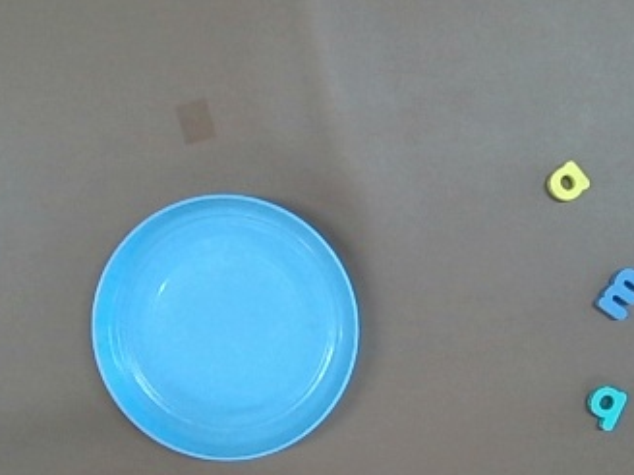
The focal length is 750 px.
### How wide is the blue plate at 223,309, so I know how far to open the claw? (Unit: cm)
Just about 19.7 cm.

